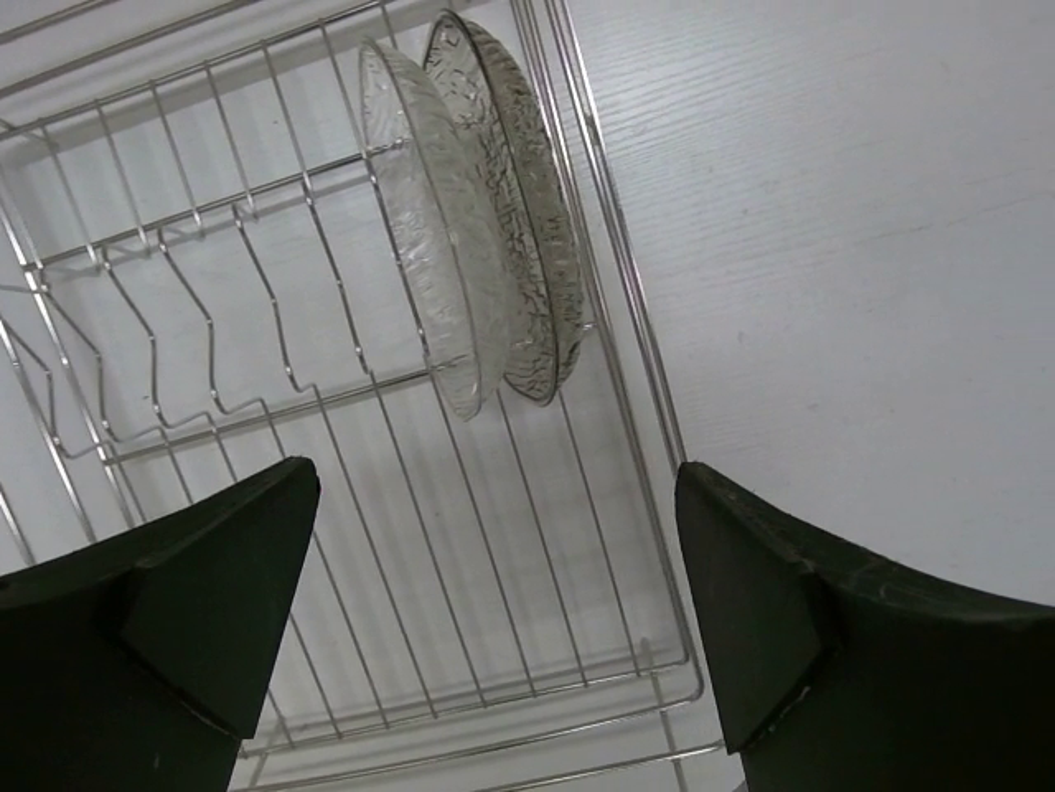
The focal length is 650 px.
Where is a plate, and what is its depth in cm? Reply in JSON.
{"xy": [440, 221], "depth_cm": 19.5}
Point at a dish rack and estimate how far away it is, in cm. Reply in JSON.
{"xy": [206, 320], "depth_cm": 35.1}
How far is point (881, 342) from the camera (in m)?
0.333
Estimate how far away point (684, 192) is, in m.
0.325
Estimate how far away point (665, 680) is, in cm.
38.2
